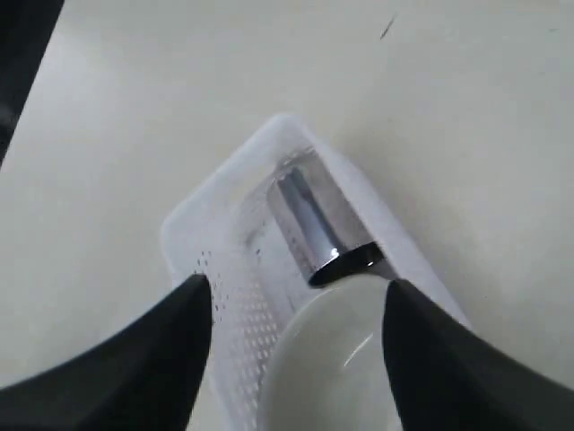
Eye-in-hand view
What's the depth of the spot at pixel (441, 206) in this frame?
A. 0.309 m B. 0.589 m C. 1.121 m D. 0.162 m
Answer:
A
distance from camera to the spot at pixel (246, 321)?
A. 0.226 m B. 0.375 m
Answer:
B
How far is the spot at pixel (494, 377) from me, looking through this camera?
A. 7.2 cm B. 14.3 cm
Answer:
A
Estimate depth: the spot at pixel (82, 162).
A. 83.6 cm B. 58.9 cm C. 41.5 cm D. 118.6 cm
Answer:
B
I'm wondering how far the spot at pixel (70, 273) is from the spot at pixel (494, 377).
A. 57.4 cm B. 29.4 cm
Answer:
A
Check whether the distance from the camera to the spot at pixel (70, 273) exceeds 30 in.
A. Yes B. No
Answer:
B
